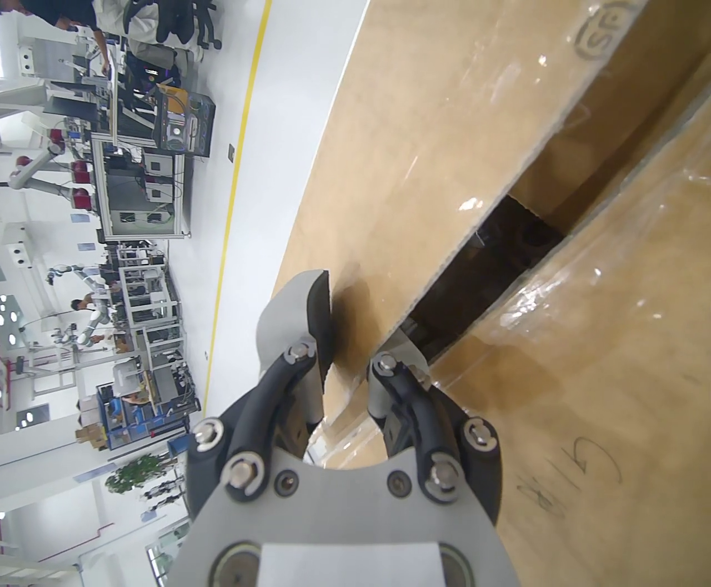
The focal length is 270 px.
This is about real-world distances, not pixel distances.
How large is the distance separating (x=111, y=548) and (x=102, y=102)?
6.857 metres

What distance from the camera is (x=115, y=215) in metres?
2.835

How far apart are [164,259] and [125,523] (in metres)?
4.905

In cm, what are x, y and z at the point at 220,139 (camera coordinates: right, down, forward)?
(-109.0, -137.5, 225.9)

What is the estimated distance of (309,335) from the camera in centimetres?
10.5

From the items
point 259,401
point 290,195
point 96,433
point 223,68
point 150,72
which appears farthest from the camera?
point 96,433

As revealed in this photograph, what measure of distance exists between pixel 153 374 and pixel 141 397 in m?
0.402

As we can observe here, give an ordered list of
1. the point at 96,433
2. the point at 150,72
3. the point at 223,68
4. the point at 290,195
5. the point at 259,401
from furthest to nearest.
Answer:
the point at 96,433 → the point at 150,72 → the point at 223,68 → the point at 290,195 → the point at 259,401

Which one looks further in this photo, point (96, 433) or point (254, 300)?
point (96, 433)

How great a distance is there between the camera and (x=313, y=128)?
1.338 metres

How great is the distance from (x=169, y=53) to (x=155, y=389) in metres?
4.446

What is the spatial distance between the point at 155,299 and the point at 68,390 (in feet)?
6.767

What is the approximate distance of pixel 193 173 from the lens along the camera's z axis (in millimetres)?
2930

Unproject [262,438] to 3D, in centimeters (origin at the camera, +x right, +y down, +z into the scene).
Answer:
(-2.2, 3.7, 6.9)

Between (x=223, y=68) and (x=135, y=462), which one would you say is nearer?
(x=223, y=68)

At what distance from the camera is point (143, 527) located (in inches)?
176.66

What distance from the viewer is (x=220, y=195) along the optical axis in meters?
2.424

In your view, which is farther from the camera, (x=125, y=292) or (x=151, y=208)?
(x=125, y=292)

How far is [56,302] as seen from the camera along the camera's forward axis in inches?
162.65

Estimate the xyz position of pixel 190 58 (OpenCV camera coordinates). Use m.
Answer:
(-1.532, -2.351, 2.435)

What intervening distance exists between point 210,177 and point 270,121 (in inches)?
50.30

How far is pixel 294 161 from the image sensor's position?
1.496 m

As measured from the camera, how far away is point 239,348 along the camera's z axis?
263.5 cm
